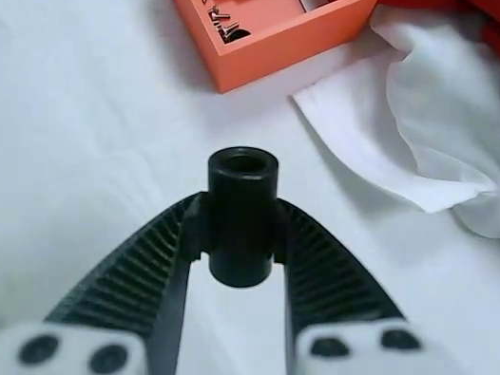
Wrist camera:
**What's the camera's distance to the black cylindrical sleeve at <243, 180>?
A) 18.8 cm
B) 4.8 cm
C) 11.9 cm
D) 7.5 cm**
C

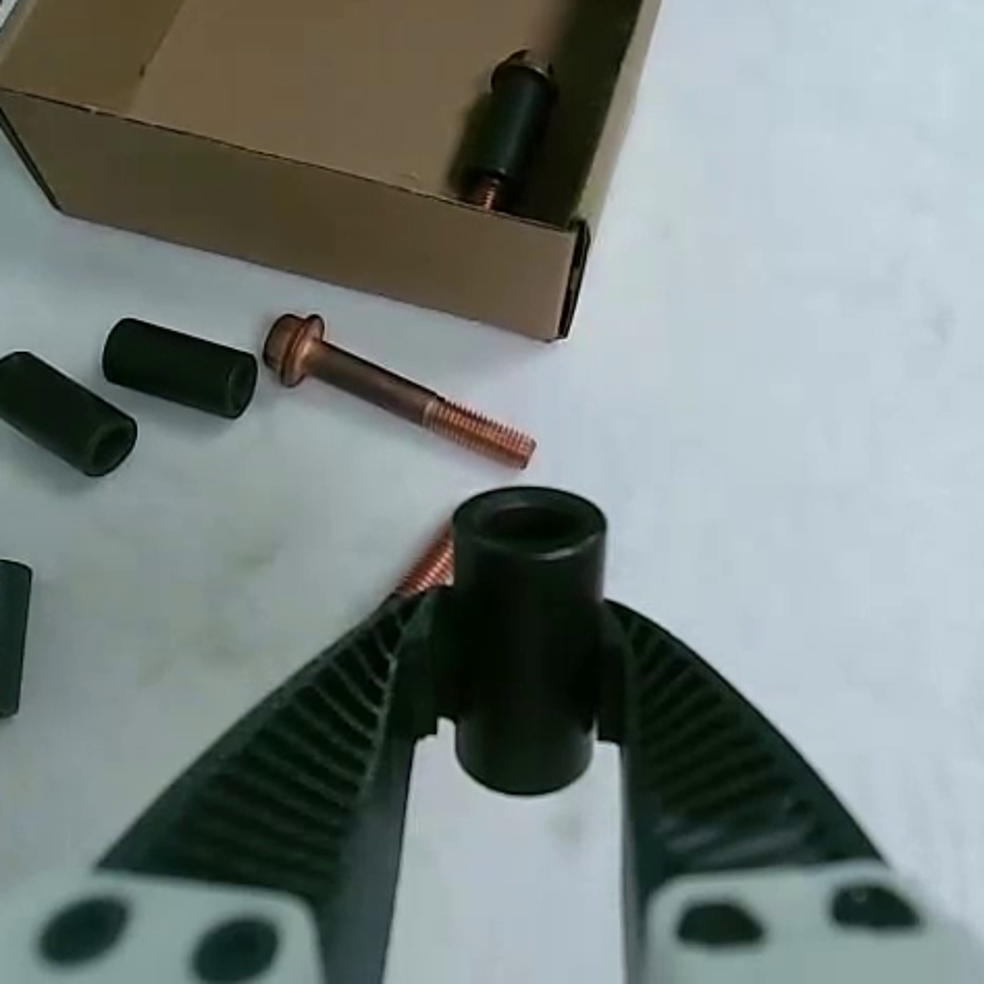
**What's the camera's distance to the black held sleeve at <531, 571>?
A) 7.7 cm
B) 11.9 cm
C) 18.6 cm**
B

